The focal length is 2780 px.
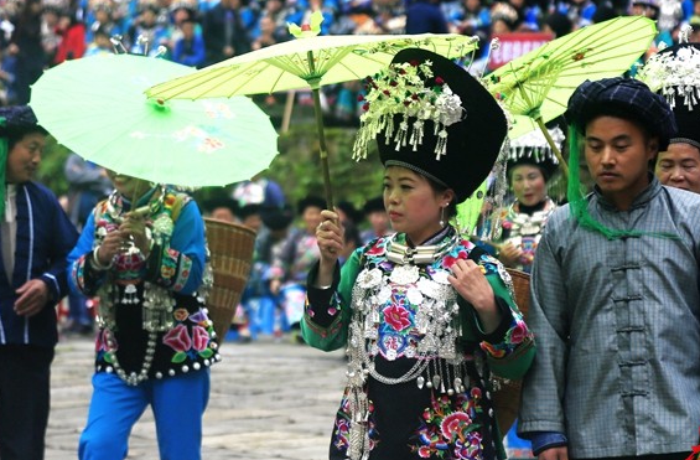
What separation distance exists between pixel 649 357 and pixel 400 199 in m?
0.94

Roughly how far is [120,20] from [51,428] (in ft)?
64.3

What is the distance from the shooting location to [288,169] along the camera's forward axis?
31.0m

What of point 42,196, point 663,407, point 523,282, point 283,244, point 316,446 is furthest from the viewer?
point 283,244

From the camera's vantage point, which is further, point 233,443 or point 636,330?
point 233,443

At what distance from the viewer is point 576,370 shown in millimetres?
7528

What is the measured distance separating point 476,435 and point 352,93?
76.7 ft

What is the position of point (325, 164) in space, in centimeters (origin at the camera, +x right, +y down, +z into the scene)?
(-7, -19, 803)

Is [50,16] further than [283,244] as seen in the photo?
Yes

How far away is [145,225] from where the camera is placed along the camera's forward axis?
1047cm

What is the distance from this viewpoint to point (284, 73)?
8509 millimetres

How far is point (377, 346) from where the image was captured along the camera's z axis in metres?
7.83

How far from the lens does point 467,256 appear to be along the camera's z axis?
7896 millimetres

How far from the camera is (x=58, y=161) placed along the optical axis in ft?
113

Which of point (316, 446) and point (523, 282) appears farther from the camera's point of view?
point (316, 446)

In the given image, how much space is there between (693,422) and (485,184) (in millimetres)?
1555

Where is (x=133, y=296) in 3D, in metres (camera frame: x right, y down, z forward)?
(-0.82, 0.25, 10.54)

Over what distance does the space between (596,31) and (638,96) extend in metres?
1.31

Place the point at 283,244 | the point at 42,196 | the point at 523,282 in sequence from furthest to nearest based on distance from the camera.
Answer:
the point at 283,244
the point at 42,196
the point at 523,282

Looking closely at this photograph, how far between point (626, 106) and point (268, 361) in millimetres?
17088

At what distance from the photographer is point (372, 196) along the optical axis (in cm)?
2954

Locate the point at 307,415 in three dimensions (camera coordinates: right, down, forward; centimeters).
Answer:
(-28, 123, 1845)

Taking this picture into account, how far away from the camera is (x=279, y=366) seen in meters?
23.6
